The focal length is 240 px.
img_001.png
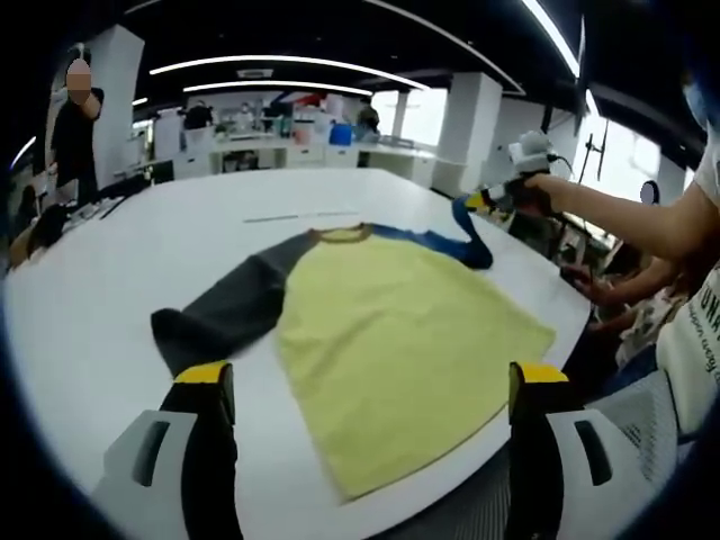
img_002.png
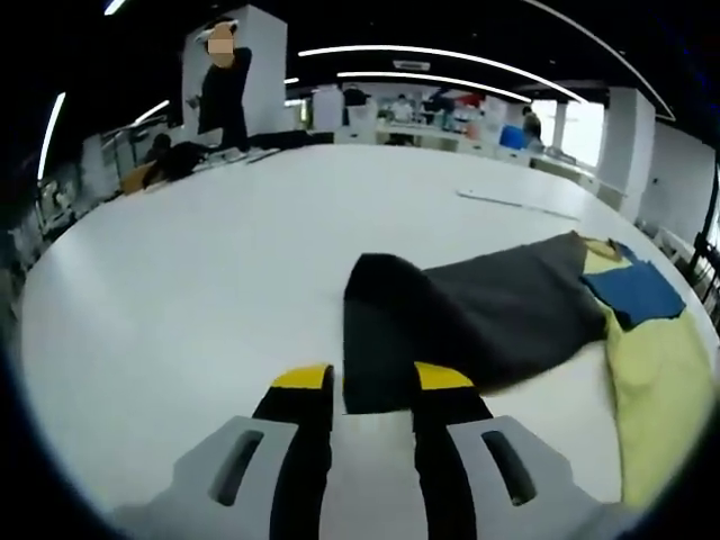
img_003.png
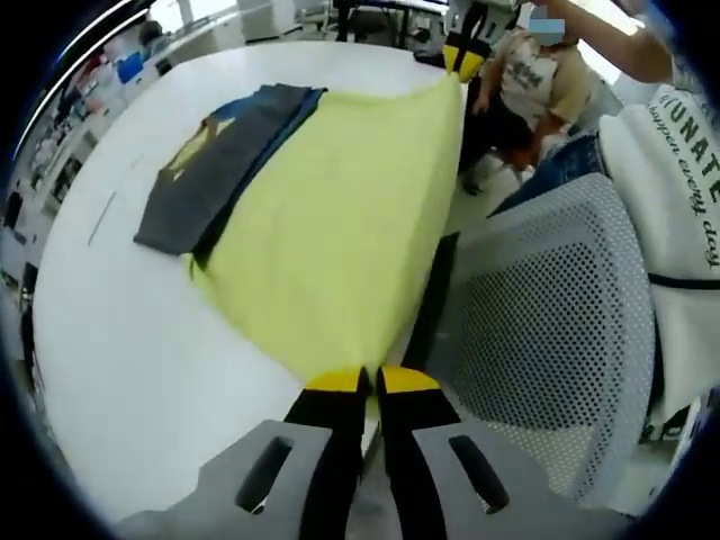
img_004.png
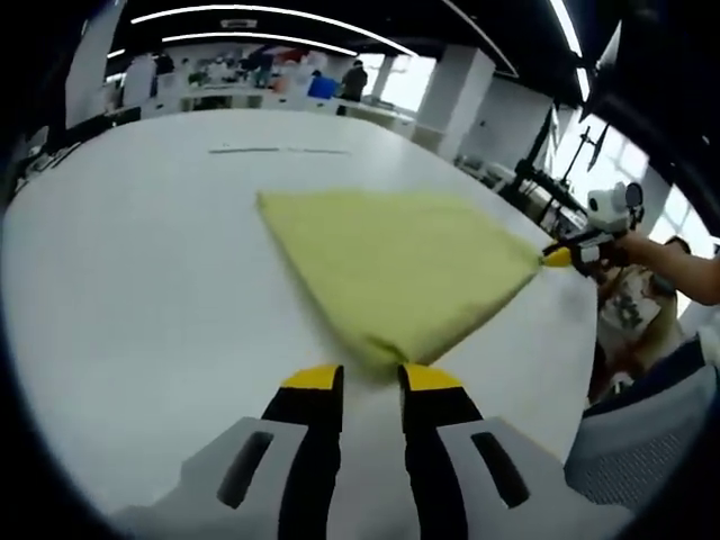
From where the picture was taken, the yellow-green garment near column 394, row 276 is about 197mm away.
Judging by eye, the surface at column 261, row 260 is 171mm from the camera.
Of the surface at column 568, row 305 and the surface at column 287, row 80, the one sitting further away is the surface at column 287, row 80.
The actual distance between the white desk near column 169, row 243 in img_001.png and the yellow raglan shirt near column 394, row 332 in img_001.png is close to 466mm.
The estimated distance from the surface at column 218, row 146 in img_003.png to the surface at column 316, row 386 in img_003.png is 320mm.
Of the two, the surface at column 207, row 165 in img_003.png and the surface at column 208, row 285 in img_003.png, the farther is the surface at column 207, row 165 in img_003.png.
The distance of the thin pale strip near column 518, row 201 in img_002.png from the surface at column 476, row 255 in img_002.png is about 260mm.
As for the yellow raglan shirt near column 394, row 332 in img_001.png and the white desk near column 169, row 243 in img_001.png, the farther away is the white desk.
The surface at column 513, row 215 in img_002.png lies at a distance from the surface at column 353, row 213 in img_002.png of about 257mm.
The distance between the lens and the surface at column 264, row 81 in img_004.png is 3530mm.
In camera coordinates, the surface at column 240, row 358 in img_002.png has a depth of 130mm.
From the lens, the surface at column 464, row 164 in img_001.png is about 3599mm away.
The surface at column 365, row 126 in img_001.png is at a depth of 3762mm.
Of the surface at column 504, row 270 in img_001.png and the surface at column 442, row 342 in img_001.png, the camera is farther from the surface at column 504, row 270 in img_001.png.
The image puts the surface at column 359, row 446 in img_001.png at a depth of 158mm.
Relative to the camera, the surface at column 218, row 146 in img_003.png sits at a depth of 246mm.
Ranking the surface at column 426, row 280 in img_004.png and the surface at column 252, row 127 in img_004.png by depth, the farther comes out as the surface at column 252, row 127 in img_004.png.
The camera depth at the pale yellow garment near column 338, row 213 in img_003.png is 208mm.
